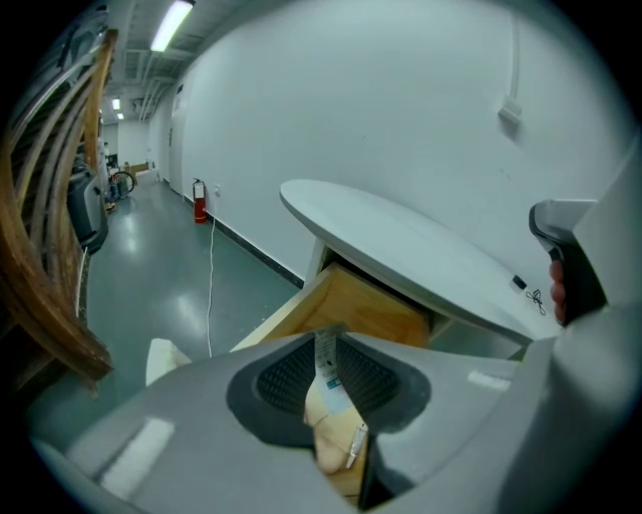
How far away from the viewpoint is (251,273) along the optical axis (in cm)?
101.5

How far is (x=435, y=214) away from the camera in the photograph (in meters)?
0.503

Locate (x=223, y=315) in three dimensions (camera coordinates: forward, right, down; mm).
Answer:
(741, -572, 320)

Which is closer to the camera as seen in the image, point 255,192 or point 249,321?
point 249,321

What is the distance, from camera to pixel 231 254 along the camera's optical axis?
3.615 feet

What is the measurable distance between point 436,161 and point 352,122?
1.230 ft

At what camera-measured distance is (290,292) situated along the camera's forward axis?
984 mm

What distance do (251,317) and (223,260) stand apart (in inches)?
21.49

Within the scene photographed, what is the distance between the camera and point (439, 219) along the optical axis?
50.2 cm

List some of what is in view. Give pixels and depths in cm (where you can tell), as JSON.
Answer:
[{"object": "white table", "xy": [422, 251]}, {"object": "wire clip", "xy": [537, 298]}, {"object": "white cable", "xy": [210, 290]}, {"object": "wooden drawer", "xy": [354, 305]}, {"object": "white printed label", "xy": [327, 363], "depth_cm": 24.1}]

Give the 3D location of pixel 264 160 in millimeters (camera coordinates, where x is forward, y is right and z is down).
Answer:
(785, -359, -603)

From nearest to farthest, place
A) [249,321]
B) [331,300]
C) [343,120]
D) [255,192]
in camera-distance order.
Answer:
[331,300] < [343,120] < [249,321] < [255,192]

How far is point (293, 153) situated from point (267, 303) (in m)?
0.871

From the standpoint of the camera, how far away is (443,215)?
489 mm

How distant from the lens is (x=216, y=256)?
1.047 metres

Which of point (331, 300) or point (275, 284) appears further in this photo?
point (275, 284)

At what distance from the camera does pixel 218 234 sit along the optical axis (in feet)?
4.085

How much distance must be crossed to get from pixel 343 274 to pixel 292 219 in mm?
650
